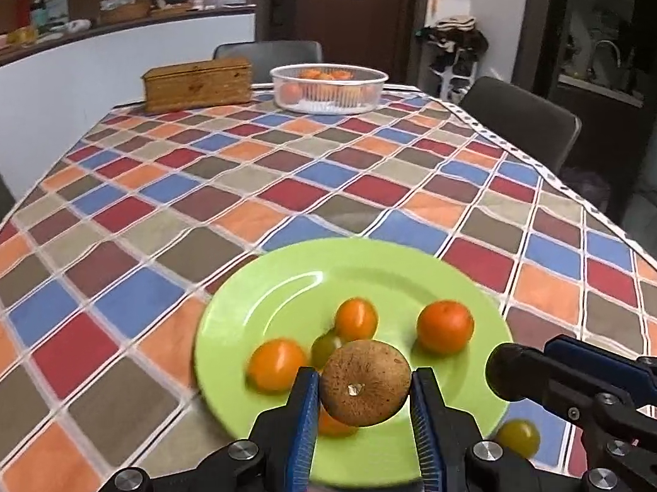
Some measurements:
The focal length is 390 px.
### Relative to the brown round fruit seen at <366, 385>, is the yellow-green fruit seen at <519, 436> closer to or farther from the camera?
farther

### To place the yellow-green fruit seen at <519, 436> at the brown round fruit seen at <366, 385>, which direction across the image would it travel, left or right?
left

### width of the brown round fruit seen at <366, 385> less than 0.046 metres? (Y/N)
Y

